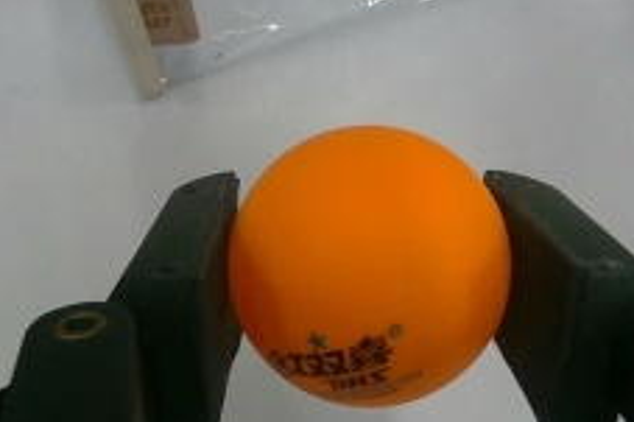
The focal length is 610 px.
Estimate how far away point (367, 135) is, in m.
0.09
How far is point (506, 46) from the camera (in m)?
0.23
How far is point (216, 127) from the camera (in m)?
0.24
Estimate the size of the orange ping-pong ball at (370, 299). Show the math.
Physical size ≈ 4.2 cm
Endpoints: (370, 127), (370, 406)
Size in pixels = 406 - 127 = 279 px
